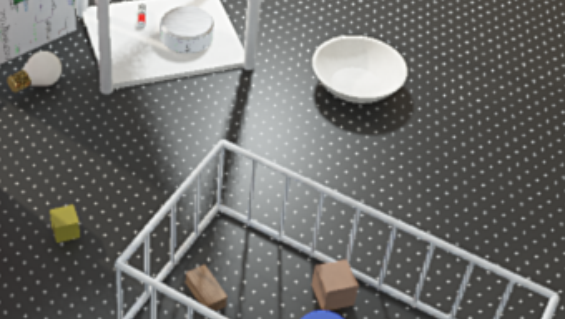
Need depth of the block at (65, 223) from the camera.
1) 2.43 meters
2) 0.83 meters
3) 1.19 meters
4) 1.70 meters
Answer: 3
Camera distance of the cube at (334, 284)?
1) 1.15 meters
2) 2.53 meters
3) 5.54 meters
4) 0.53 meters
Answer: 1
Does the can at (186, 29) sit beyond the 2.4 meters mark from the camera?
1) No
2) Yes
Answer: 1
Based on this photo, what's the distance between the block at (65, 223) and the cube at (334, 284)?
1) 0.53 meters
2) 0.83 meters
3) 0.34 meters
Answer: 3
